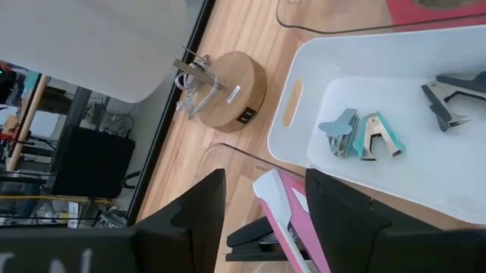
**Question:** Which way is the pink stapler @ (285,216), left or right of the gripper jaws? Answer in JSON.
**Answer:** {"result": "right"}

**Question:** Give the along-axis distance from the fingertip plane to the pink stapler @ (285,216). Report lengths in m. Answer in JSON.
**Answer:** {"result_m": 0.13}

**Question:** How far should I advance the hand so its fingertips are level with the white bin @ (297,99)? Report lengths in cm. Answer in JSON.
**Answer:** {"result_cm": 23}

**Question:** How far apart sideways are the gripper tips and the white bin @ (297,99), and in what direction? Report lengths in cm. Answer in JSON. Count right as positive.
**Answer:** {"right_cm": 6}

